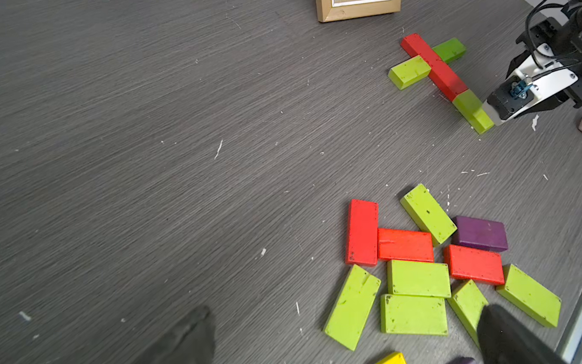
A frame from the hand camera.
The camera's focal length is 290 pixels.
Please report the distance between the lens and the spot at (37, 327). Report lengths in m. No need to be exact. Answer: 0.26
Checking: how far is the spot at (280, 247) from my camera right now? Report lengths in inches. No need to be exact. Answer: 11
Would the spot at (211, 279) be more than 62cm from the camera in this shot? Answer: no
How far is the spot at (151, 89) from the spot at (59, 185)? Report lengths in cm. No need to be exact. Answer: 13
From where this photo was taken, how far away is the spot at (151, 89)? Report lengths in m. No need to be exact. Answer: 0.36
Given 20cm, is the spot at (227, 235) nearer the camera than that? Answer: no
